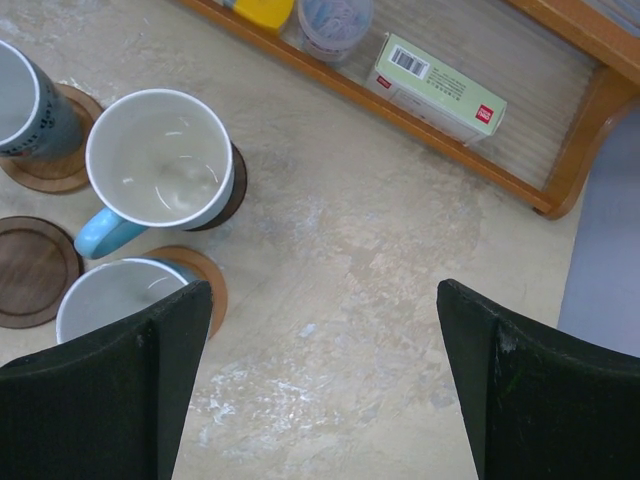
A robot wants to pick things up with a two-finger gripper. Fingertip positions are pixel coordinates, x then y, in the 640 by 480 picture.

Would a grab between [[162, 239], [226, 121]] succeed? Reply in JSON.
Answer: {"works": true}

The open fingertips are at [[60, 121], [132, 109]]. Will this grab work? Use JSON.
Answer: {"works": false, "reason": "finger_hits_object"}

